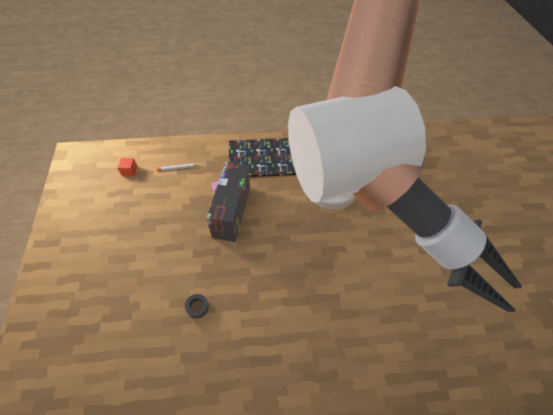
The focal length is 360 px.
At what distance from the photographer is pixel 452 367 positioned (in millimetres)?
781

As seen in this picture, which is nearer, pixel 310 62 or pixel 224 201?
pixel 224 201

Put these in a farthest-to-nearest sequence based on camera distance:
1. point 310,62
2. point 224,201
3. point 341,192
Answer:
point 310,62
point 224,201
point 341,192

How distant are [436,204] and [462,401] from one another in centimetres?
55.3

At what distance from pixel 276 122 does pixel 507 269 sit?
180.5cm

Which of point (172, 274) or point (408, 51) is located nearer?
point (408, 51)

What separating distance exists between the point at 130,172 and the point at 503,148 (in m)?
1.12

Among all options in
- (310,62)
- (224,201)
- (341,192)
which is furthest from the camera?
(310,62)

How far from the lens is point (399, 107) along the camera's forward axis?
377mm

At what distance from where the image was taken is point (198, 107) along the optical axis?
7.267 ft

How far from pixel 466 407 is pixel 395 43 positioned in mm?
721

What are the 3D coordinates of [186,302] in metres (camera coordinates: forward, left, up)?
(0.826, 0.205, -0.217)

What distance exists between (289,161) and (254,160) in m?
0.10

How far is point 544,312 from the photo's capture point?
0.85 m

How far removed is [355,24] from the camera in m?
0.44

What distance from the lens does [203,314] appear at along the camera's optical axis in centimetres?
82.0

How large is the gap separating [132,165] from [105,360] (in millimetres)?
513

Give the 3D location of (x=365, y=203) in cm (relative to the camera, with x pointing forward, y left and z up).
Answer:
(42.5, -10.4, 0.4)

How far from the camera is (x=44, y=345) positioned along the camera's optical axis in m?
0.79

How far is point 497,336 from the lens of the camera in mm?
819

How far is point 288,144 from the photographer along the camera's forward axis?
110.4 cm

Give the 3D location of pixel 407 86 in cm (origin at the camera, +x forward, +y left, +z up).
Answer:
(235.7, -84.6, 78.4)
